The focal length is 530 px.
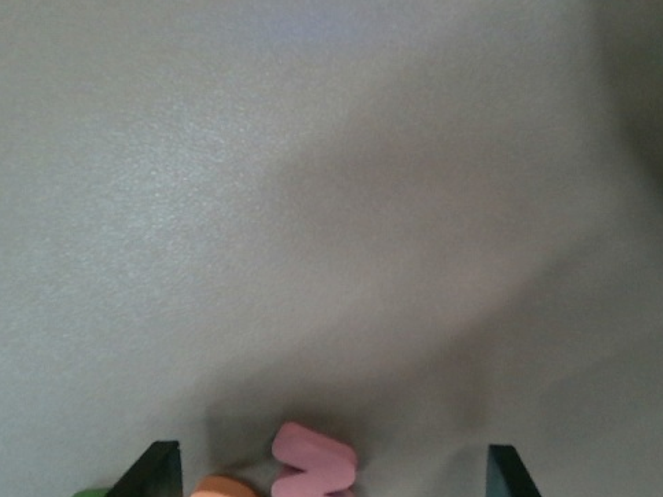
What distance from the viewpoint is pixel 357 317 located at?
0.496ft

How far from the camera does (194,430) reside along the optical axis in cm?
16.2

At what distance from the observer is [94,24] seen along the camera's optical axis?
0.484 ft

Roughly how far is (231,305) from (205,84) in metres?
0.06

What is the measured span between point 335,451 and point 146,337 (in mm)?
65

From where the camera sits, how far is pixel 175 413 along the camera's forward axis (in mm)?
162

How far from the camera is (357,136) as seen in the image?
0.471 feet

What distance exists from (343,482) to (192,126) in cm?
11.0

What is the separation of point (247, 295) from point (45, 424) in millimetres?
77

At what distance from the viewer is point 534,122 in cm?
13.7

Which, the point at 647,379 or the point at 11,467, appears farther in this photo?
the point at 11,467

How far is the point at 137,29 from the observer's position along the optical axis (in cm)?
14.6

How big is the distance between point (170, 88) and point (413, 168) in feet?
0.23

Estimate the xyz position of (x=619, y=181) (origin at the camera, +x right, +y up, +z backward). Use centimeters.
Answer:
(7.7, 1.8, -13.7)

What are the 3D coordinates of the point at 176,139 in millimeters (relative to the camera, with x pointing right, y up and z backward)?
(-42, 30, -150)

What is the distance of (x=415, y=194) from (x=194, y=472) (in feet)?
0.35

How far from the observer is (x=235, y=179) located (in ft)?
0.49

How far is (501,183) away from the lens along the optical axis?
0.14 meters

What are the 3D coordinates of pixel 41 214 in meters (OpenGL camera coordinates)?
(-0.082, 0.009, -0.157)
